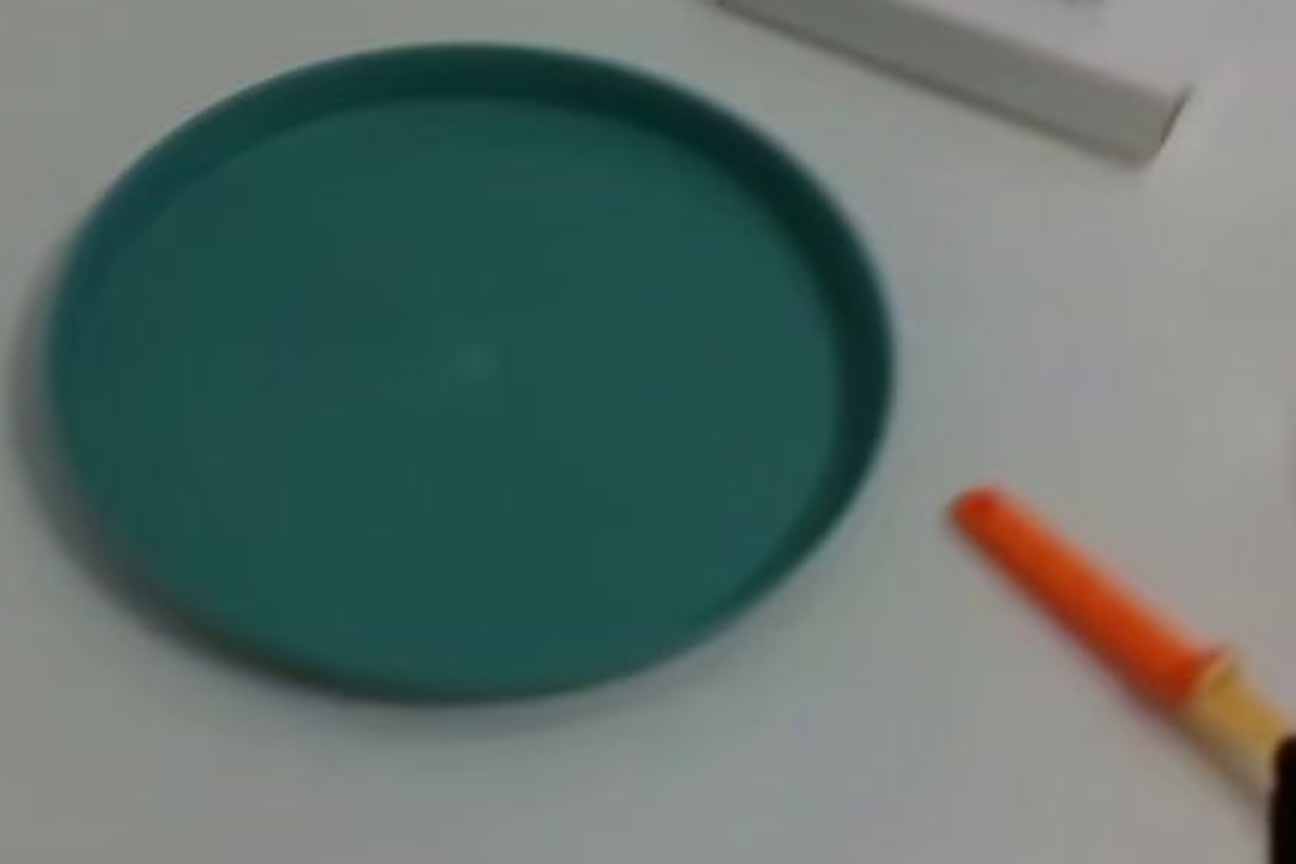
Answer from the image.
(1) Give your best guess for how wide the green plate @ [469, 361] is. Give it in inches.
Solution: My estimate is 8.9 in.
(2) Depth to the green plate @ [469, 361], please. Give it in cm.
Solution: 50.5 cm from the camera.
